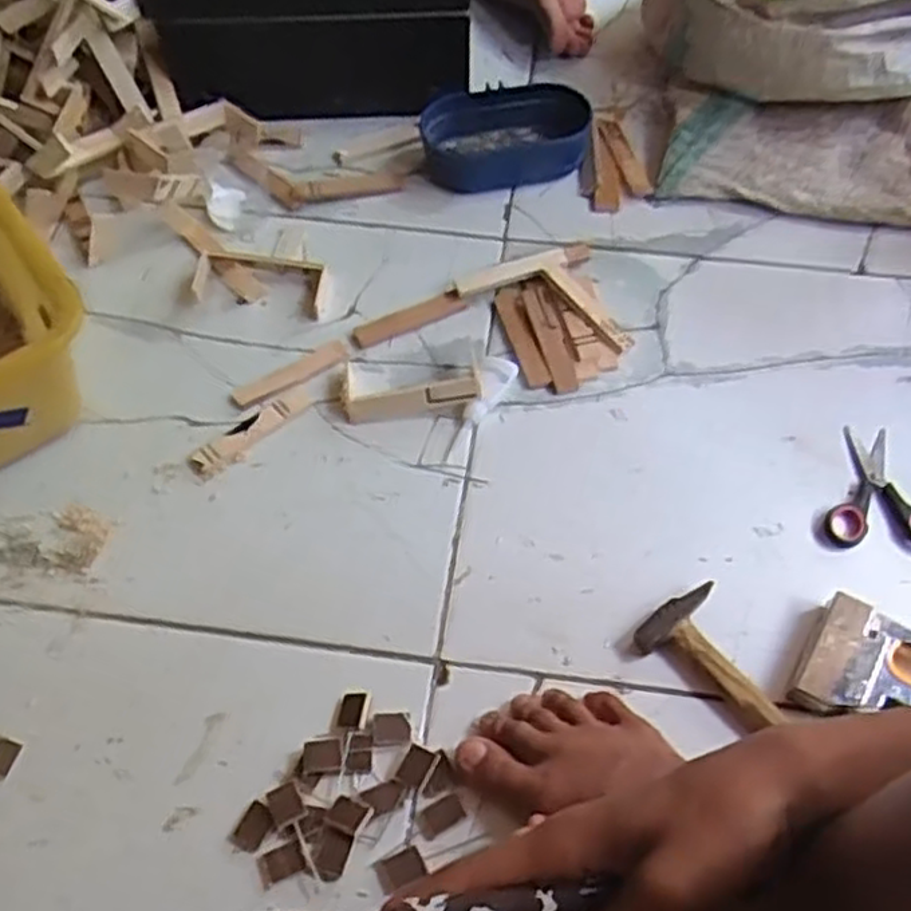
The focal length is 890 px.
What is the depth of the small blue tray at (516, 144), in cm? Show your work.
Edge pixels: (421, 142), (591, 124)
Real size ≈ 15.8 cm
Apparent size = sqrt((591 - 421)^2 + (142 - 124)^2) = 171 px
Distance = focal length * real size / apparent size = 890 * 15.8 / 171 = 82.2 cm
